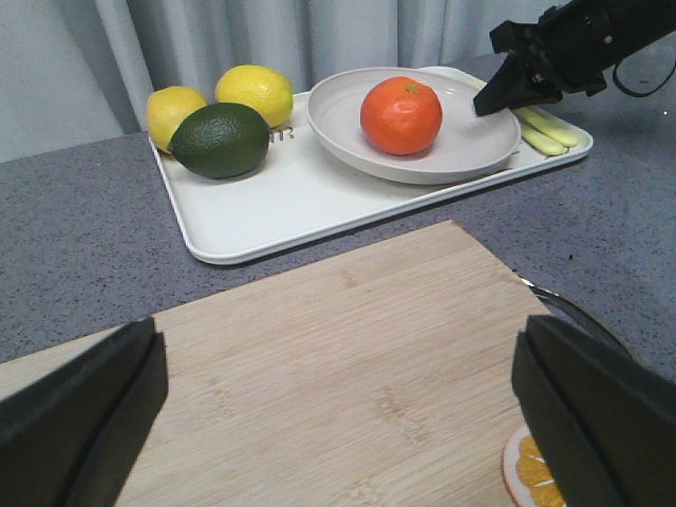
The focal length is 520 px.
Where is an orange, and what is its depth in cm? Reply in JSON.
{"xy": [399, 115], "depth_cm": 44.0}
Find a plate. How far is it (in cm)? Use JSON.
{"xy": [472, 147], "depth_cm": 49.3}
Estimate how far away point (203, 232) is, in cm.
40.5
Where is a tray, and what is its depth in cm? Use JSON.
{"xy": [303, 198], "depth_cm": 44.0}
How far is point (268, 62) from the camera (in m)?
0.613
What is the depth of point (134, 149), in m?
0.537
